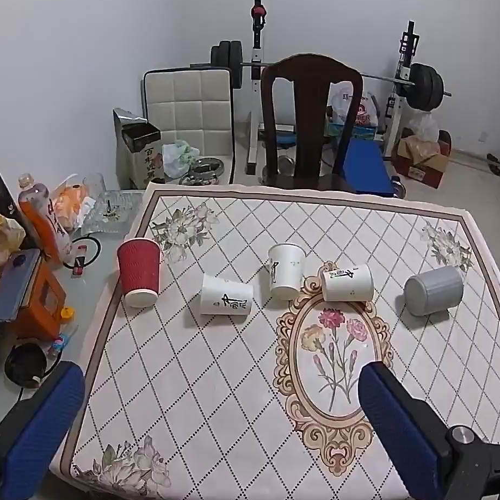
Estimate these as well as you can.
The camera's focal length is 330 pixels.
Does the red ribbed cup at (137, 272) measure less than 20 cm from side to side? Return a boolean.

True

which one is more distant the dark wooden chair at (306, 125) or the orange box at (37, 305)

dark wooden chair

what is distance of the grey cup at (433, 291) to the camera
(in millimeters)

536

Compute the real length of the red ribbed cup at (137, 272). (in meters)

0.139

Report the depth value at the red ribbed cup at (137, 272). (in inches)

24.2

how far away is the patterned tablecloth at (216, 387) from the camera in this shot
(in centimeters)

53.2

